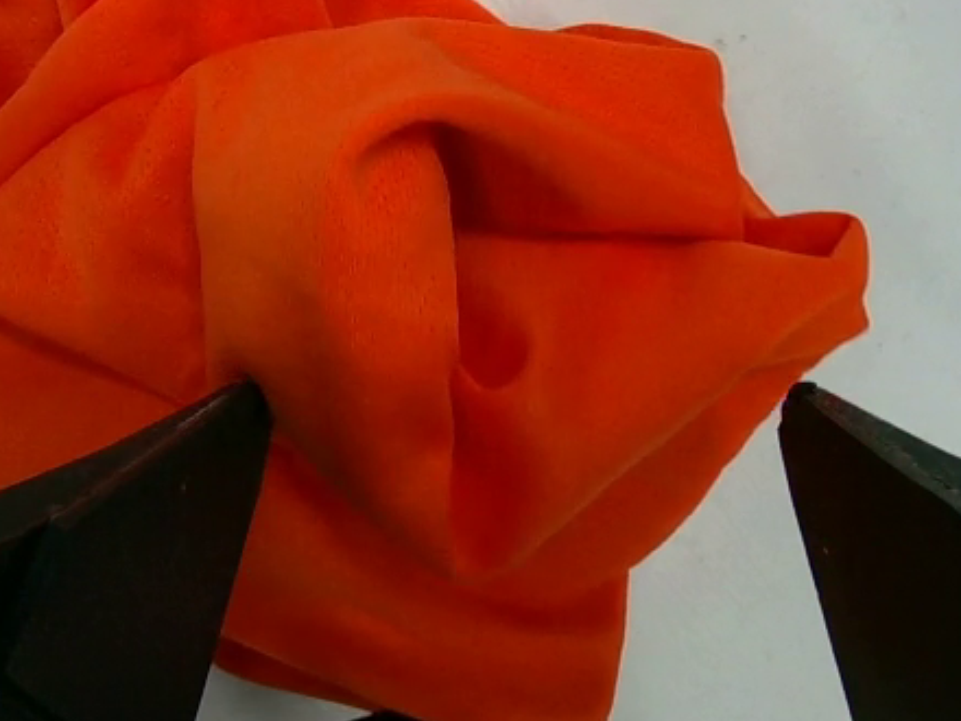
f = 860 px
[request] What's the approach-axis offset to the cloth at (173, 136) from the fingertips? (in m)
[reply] 0.032 m
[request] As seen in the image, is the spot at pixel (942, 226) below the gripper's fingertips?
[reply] no
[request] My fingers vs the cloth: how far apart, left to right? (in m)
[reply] 0.059 m to the left
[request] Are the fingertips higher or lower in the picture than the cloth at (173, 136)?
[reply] lower
